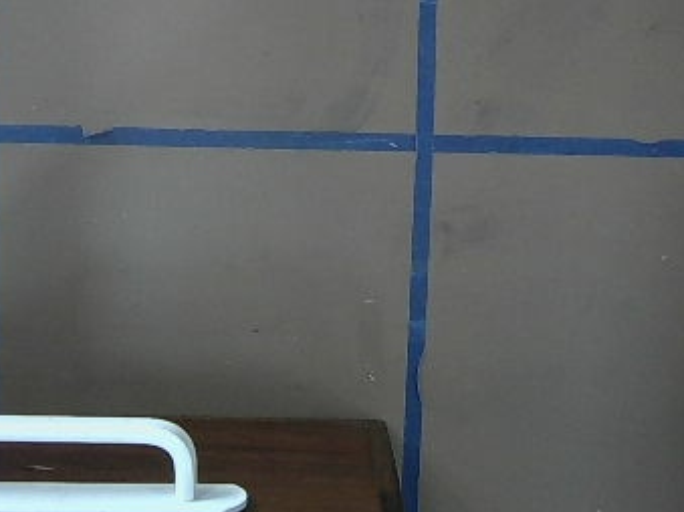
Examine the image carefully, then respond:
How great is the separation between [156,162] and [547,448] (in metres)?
0.279

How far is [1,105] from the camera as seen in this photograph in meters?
0.516

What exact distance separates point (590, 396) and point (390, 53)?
228 mm

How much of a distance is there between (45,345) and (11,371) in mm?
25

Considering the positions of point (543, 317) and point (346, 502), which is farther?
point (543, 317)

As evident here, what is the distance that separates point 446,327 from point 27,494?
24.9cm

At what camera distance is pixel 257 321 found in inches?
20.99

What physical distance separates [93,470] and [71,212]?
160mm

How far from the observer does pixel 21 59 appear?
51.3 centimetres

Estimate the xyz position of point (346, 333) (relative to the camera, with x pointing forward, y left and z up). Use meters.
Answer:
(0.535, -0.002, -0.044)

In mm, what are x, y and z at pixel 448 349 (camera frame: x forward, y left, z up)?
(536, -61, -54)

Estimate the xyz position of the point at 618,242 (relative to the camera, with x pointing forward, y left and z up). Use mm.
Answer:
(528, -157, 7)

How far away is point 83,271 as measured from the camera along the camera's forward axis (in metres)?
0.529

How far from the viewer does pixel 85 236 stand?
52.6cm

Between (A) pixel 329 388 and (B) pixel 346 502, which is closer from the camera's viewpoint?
(B) pixel 346 502

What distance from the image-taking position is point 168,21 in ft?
1.674

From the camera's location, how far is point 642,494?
549 mm

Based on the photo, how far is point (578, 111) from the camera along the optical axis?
1.700 ft

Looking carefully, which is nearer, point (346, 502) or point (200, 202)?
point (346, 502)

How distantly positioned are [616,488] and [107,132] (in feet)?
1.173

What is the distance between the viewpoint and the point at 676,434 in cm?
54.4
